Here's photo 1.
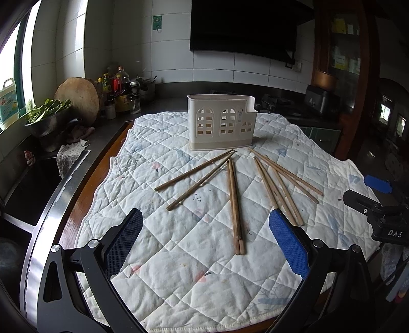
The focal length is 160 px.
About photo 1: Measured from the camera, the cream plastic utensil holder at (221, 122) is 15.6 inches away.
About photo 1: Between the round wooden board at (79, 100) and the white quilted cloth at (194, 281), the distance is 33.9 inches.
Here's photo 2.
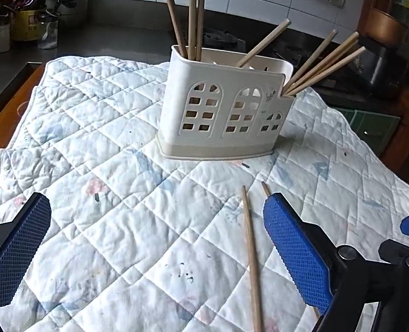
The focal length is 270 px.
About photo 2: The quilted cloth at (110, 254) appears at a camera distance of 9.6 inches.
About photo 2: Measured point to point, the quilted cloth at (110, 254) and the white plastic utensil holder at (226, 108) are 8.8 inches apart.
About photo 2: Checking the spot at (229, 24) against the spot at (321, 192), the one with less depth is the spot at (321, 192).
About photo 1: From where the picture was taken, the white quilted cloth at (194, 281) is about 6.5 inches away.
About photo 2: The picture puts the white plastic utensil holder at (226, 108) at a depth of 13.7 inches.
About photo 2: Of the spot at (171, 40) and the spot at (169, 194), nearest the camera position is the spot at (169, 194).
